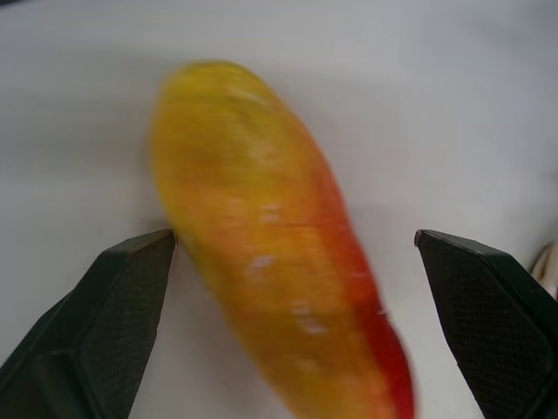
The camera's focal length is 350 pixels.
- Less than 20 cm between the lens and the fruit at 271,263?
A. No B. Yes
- B
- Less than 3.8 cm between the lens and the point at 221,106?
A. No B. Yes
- A
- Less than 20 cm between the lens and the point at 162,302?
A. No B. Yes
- B
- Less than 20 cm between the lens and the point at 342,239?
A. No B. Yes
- B
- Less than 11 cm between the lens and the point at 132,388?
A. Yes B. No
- A
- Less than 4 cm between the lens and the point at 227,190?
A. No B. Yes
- A
